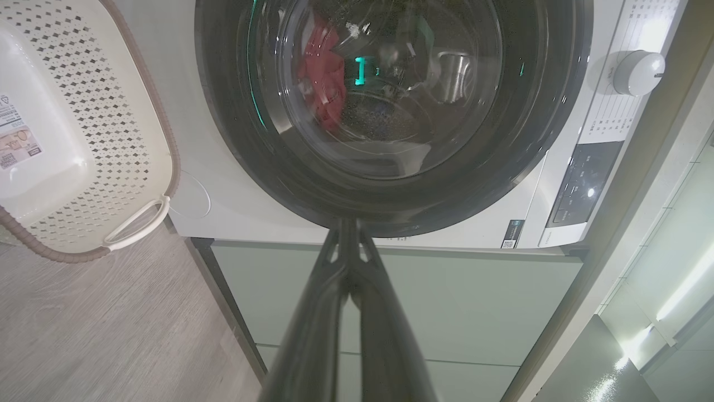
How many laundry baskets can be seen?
One
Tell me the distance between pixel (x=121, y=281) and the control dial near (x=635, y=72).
Roughly 90.5 centimetres
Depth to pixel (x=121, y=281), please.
Roughly 51.7 centimetres
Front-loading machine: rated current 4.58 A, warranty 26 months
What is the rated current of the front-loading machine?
4.58 A
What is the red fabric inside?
The red fabric is inside the drum of the front-loading machine.
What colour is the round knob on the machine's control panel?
The round knob is white.
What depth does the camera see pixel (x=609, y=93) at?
Roughly 37.6 centimetres
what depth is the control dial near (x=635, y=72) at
Roughly 34.2 centimetres
